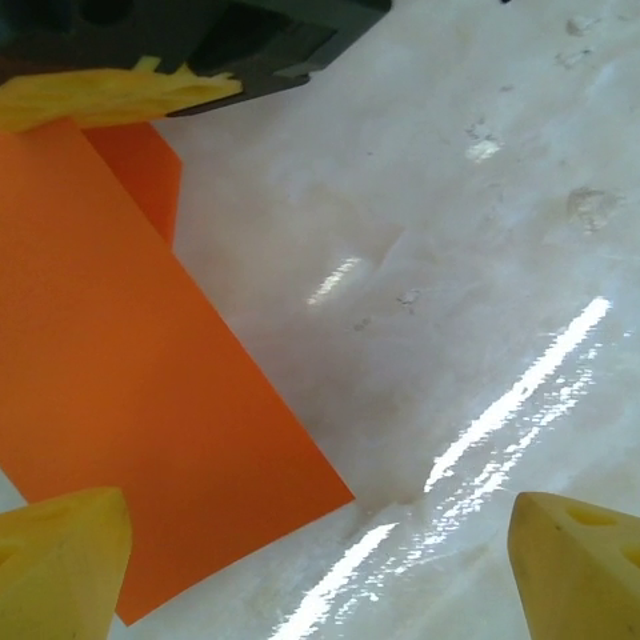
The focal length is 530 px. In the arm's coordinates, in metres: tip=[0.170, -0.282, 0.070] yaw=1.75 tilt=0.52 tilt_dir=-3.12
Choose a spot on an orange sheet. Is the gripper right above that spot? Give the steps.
Orange sheet: pixel (54, 319)
Where the gripper would land: (301, 453)
Gap right in the image ≈ -0.056 m
Gap up in the image ≈ 0.037 m
Image right, in the arm's axes = (cos(yaw), sin(yaw)) = (cos(1.75), sin(1.75)) = (-0.178, 0.984)
Image up, in the arm's axes = (-sin(yaw), cos(yaw)) = (-0.984, -0.178)
Move = gap right * image right + gap up * image up = -0.056 * (-0.178, 0.984) + 0.037 * (-0.984, -0.178) = (-0.026, -0.062) m
New position = tip + move = (0.170, -0.282) + (-0.026, -0.062) = (0.144, -0.344) m
Distance to move = sqrt((-0.026)^2 + (-0.062)^2) = 0.067 m
Lined up (within 0.02 m)? 0.067 >= 0.02, so no
